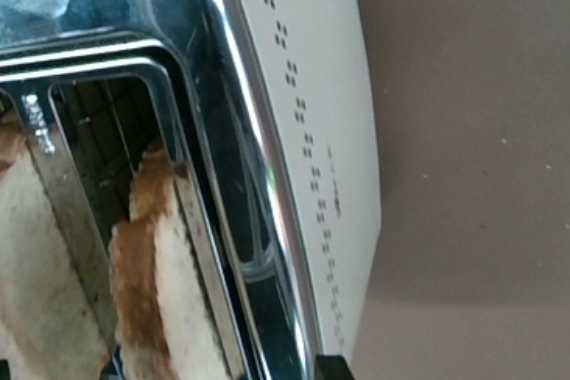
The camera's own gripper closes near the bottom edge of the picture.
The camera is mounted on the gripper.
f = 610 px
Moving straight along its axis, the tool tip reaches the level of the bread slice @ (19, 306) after 3 cm.
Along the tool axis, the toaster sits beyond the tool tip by 1 cm.
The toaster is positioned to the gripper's left.
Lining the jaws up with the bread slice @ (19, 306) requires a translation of 5 cm left and 1 cm up.
